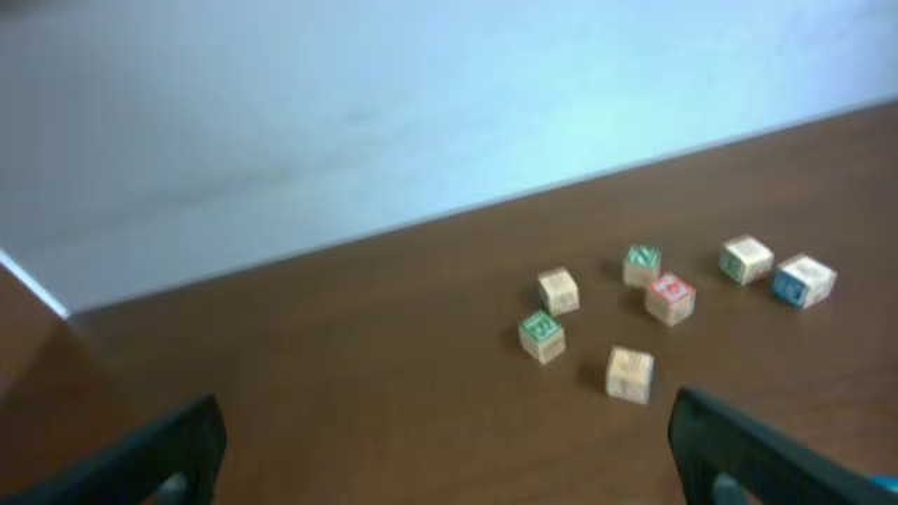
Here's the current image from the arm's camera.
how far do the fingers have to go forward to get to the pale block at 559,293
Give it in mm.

approximately 320 mm

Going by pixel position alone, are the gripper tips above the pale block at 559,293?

no

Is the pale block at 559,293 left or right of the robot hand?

right

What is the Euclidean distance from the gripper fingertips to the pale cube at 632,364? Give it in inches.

approximately 13 in

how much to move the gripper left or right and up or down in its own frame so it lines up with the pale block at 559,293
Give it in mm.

right: 109 mm / down: 164 mm

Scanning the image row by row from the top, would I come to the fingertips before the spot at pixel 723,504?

yes

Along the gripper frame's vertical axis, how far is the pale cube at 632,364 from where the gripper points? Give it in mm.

down: 175 mm

